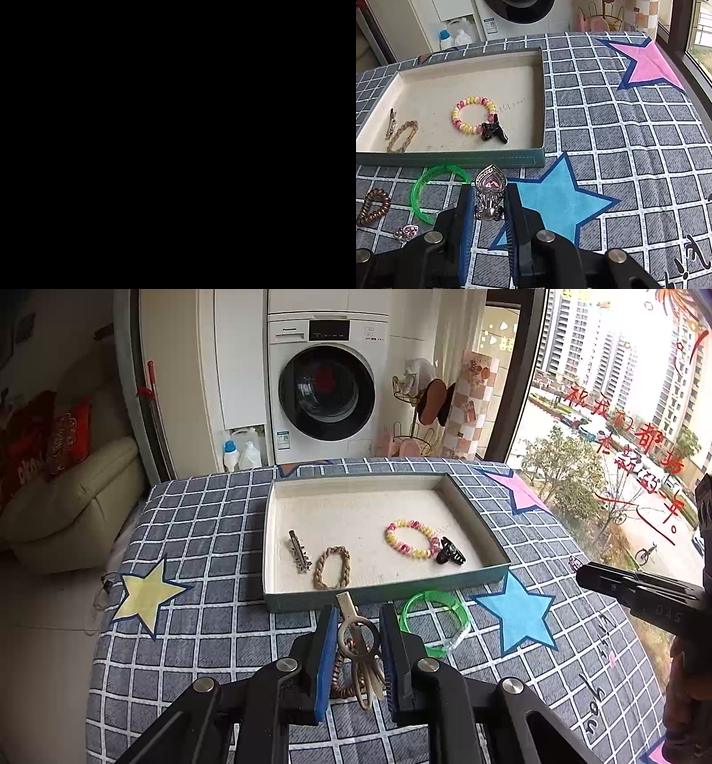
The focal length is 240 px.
lens-to-small pink gem brooch at (407, 231) distance: 222 millimeters
the spot at pixel (569, 119) to the small pink gem brooch at (407, 231) straight line: 243 millimeters
sensor-to-blue star at (555, 200) distance: 247 millimeters
